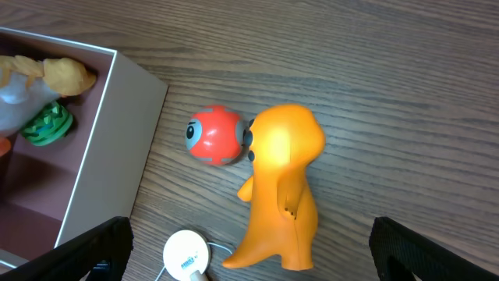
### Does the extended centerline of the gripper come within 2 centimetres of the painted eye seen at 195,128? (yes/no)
No.

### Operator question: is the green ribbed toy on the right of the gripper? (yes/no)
No.

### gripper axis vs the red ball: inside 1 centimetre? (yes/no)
No.

